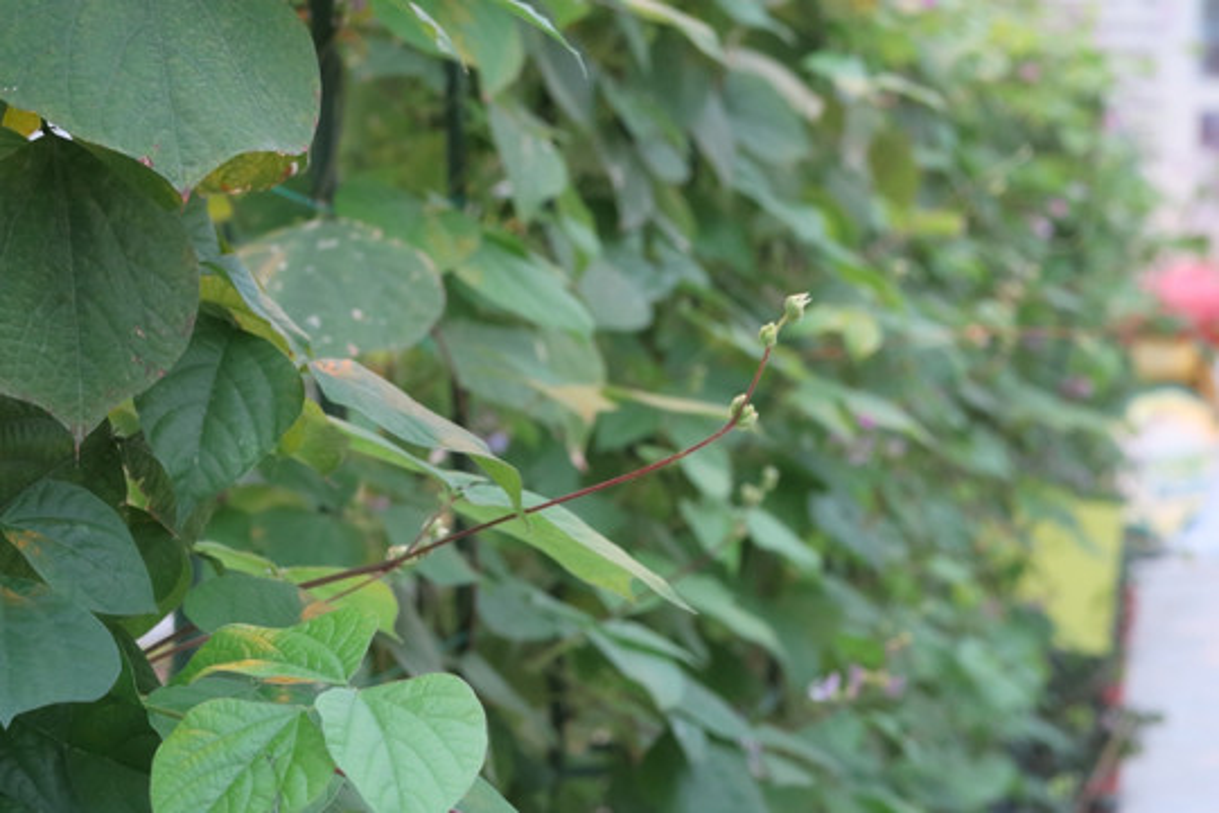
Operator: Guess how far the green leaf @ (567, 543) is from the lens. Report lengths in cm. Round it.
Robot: 112
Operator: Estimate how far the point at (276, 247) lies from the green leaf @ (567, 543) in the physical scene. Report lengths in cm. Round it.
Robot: 41
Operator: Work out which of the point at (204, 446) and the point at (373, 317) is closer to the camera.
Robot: point at (204, 446)
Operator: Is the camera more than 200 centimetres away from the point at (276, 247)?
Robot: no
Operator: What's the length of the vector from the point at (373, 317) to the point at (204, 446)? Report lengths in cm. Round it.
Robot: 34
